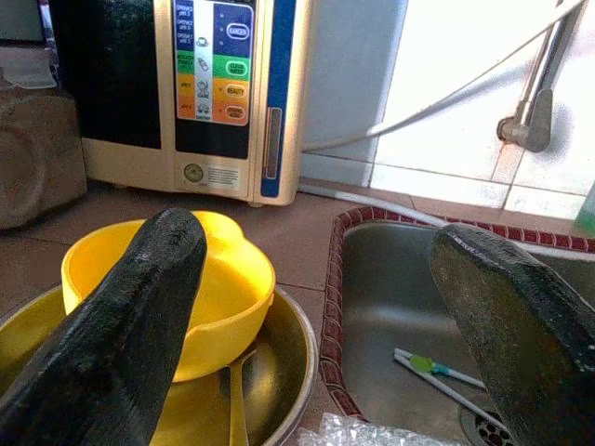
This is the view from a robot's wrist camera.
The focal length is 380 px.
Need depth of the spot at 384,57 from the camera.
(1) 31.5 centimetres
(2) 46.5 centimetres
2
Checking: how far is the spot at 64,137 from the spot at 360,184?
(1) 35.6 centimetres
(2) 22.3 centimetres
1
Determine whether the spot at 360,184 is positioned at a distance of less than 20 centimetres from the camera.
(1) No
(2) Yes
1
